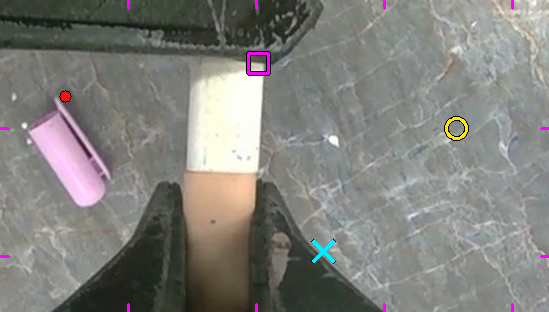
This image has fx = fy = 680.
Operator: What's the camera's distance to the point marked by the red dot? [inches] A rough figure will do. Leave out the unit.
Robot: 11
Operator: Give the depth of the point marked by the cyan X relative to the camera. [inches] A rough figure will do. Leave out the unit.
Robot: 12
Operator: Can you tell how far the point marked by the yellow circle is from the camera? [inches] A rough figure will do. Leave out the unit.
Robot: 10
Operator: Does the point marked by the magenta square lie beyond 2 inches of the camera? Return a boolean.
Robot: true
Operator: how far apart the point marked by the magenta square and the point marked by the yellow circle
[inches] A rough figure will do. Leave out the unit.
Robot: 6
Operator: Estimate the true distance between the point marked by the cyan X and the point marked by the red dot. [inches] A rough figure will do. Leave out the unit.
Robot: 5
